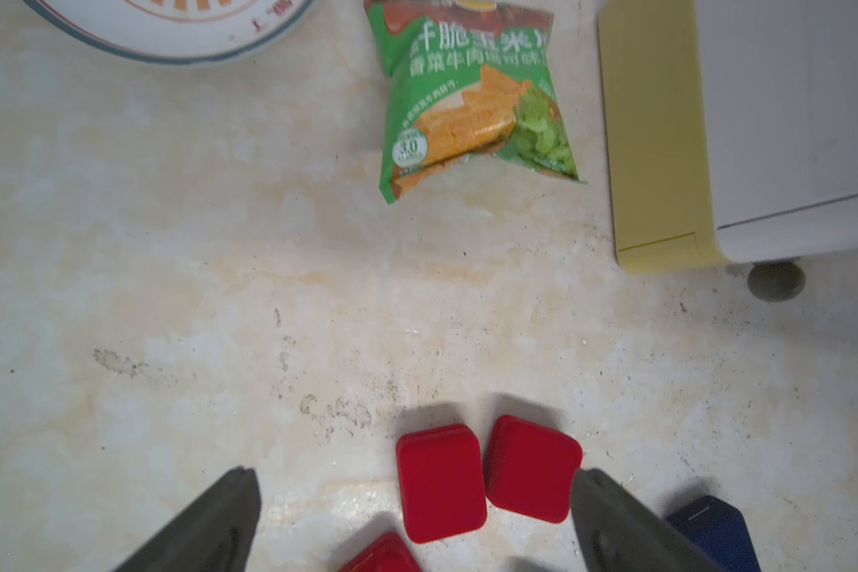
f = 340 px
the green snack packet at x=461, y=50 left/right from fingers (mm)	right: 33
the patterned plate at x=157, y=12 side-to-side offset from the jaws (mm)	left: 150
the green snack packet at x=461, y=50 forward separation from the gripper tips along the tool axis (mm)	166
fingers to the patterned plate at x=157, y=12 forward along the approach axis (mm)	193
